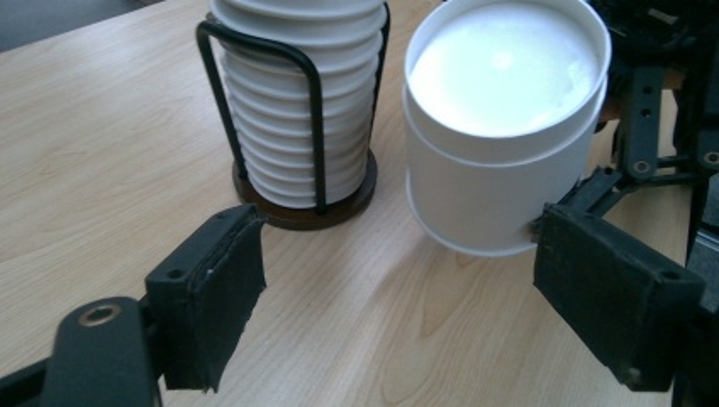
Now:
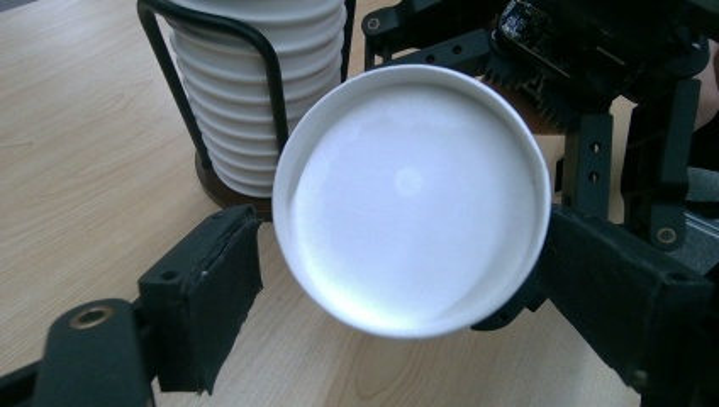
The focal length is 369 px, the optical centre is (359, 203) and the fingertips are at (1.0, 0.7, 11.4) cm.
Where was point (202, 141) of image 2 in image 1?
[241, 153]
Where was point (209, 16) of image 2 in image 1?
[260, 39]
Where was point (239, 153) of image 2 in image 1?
[276, 165]
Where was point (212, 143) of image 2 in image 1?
[251, 155]
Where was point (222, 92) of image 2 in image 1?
[265, 108]
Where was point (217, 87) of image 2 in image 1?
[261, 103]
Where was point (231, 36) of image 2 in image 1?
[279, 57]
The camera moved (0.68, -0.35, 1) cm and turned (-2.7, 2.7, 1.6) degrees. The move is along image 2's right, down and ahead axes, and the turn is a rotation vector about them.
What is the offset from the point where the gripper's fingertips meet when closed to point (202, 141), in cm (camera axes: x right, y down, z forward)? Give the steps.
Match in image 1: (241, 153)
Lens distortion: small
With the camera's turn undone = (241, 153) rotated by (2.7, -2.7, -1.6) degrees = (219, 138)
Disparity in x = 219 - 202 = 17 px
Pixels from centre = 219 - 359 = -140 px
Depth = (focal length * move right - pixels from centre * move ahead) / disparity = (369 * 0.68 - (-140) * 1) / 17 = (250.92 - (-140)) / 17 = 390.92 / 17 = 23.0 cm
Right of the camera = (x - centre x) * depth / focal length = (202 - 359) * 23.0 / 369 = -9.8 cm
Down from the camera = (y - centre y) * depth / focal length = (141 - 203) * 23.0 / 369 = -3.9 cm
Offset = (right, down, depth) - fingertips = (-9.8, -3.9, 23.0) - (1.0, 0.7, 11.4) = (-10.8, -4.6, 11.6) cm
Between the fingers? no
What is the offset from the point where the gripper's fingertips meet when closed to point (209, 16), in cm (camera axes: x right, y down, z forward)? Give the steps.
Match in image 1: (260, 39)
Lens distortion: small
With the camera's turn undone = (260, 39) rotated by (2.7, -2.7, -1.6) degrees = (234, 18)
Disparity in x = 234 - 209 = 25 px
Pixels from centre = 234 - 359 = -125 px
Depth = (focal length * move right - pixels from centre * move ahead) / disparity = (369 * 0.68 - (-125) * 1) / 25 = (250.92 - (-125)) / 25 = 375.92 / 25 = 15.0 cm
Right of the camera = (x - centre x) * depth / focal length = (209 - 359) * 15.0 / 369 = -6.1 cm
Down from the camera = (y - centre y) * depth / focal length = (16 - 203) * 15.0 / 369 = -7.6 cm
Offset = (right, down, depth) - fingertips = (-6.1, -7.6, 15.0) - (1.0, 0.7, 11.4) = (-7.1, -8.3, 3.6) cm
Between the fingers? no
